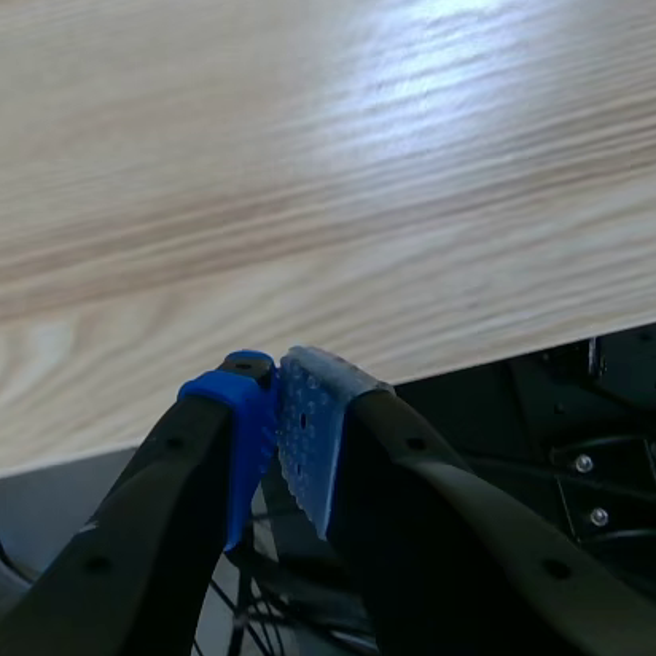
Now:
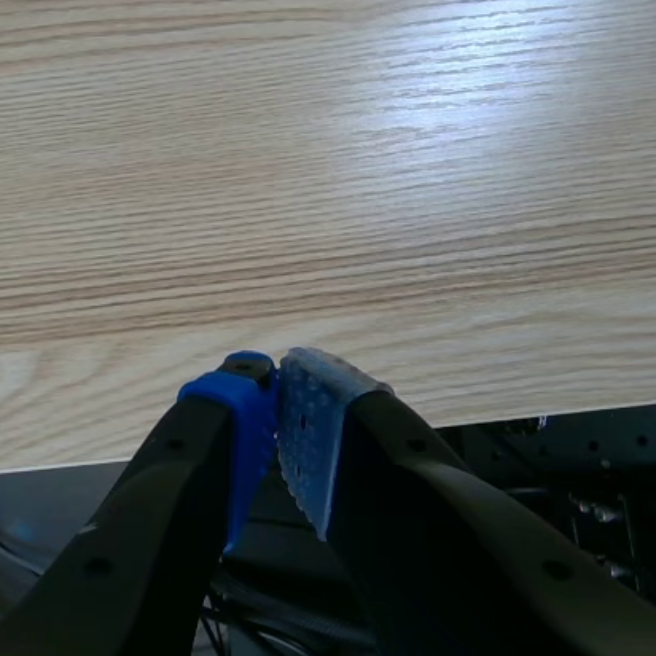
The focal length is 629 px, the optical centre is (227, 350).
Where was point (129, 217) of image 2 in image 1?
[163, 152]
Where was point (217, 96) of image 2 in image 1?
[245, 5]
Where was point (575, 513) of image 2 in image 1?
[655, 459]
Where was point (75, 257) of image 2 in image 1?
[106, 204]
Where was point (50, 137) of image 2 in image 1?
[60, 75]
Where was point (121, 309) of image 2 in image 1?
[167, 257]
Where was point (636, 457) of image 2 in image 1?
out of view
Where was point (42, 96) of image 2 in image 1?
[45, 31]
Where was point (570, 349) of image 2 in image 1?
out of view
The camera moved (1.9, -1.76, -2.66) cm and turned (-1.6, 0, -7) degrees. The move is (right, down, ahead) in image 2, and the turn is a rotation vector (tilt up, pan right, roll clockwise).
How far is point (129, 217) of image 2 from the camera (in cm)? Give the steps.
Match in image 1: (163, 152)
Lens distortion: small
With the camera's turn undone = (163, 152) rotated by (1.6, 0, 7) degrees = (188, 126)
Shift in y = 126 - 217 = -91 px
Pixels from centre = 126 - 350 = -224 px
Depth = (focal length * move down - pixels from centre * move ahead) / shift = (629 * (-1.76) - (-224) * (-2.66)) / (-91) = (-1107.04 - 595.84) / (-91) = -1702.88 / (-91) = 18.7 cm
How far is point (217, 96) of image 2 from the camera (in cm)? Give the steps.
Match in image 1: (245, 5)
Lens distortion: small
With the camera's turn undone = (245, 5) rotated by (1.6, 0, 7) degrees = (289, -13)
Shift in y = -13 - 96 = -109 px
Pixels from centre = -13 - 350 = -363 px
Depth = (focal length * move down - pixels from centre * move ahead) / shift = (629 * (-1.76) - (-363) * (-2.66)) / (-109) = (-1107.04 - 965.58) / (-109) = -2072.62 / (-109) = 19.0 cm
